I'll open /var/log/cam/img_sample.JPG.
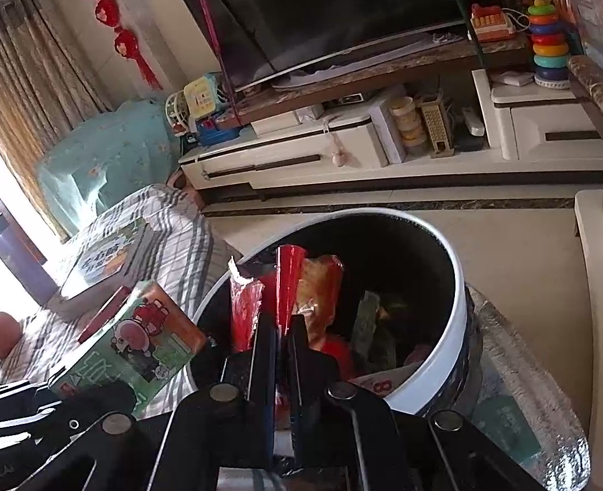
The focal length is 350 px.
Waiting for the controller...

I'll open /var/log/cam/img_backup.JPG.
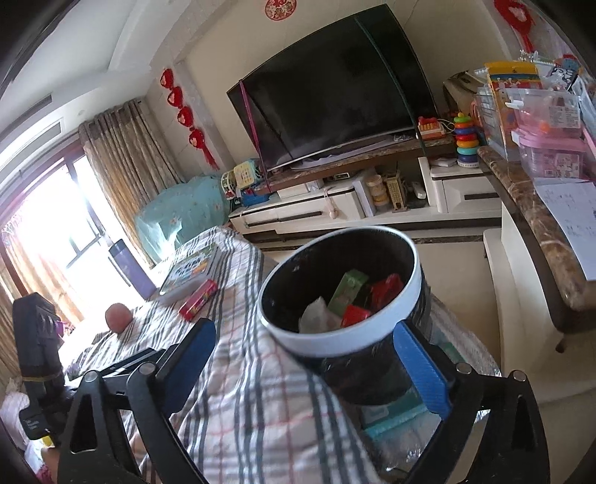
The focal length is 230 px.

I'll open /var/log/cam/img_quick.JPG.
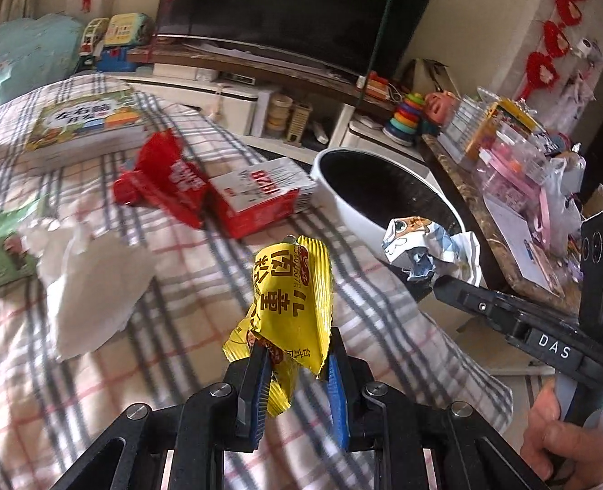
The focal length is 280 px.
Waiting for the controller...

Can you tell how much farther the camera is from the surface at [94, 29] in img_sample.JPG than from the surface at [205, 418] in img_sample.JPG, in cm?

175.1

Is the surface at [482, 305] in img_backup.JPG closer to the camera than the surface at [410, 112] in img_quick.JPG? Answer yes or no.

Yes.

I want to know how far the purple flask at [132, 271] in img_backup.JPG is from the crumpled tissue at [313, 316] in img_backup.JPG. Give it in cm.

58.0

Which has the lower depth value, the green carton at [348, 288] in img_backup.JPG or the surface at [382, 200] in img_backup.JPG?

green carton at [348, 288] in img_backup.JPG

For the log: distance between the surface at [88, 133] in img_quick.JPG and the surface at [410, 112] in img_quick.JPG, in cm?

117.4

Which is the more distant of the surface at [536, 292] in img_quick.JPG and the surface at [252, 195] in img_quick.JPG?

surface at [536, 292] in img_quick.JPG

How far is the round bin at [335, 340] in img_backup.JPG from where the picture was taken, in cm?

19.0

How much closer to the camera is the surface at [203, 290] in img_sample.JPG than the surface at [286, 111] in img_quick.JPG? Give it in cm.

80.9

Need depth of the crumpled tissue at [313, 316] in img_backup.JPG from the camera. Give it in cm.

28.7

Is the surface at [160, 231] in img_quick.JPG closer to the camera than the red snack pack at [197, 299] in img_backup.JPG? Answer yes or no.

Yes.

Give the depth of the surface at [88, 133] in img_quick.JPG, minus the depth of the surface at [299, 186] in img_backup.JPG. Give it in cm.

-115.8

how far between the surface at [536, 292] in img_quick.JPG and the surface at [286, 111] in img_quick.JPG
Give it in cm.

113.8

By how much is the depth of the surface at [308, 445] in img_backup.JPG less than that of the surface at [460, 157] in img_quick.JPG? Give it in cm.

59.5

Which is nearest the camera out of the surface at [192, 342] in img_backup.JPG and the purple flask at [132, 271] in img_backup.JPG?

surface at [192, 342] in img_backup.JPG

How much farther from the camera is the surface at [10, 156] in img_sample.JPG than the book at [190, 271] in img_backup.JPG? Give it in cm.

120.3

